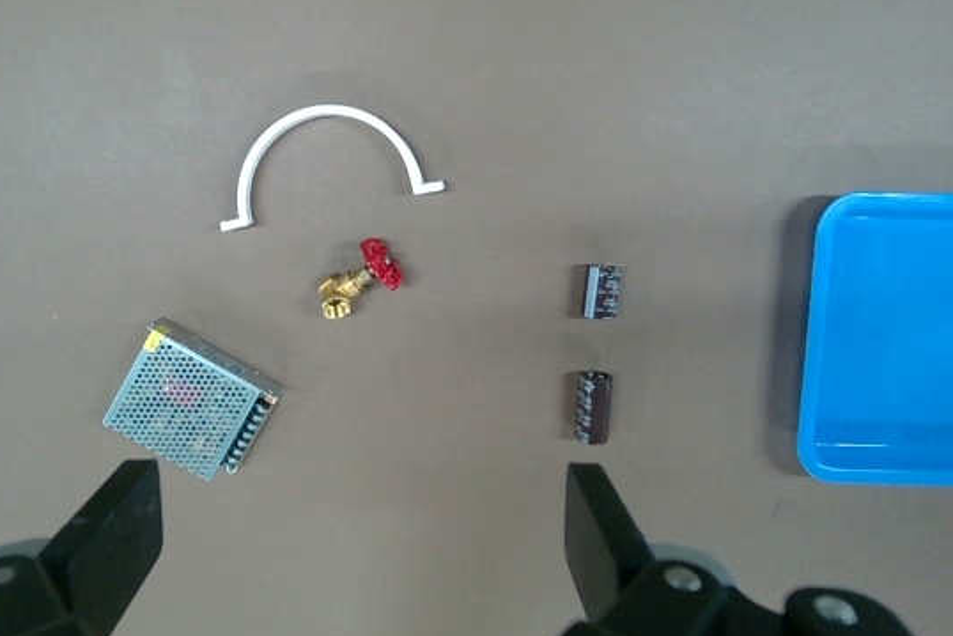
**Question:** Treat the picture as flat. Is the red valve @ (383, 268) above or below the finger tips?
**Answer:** above

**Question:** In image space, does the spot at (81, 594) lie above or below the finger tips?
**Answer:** below

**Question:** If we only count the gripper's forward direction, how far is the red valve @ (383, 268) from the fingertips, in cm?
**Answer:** about 43 cm

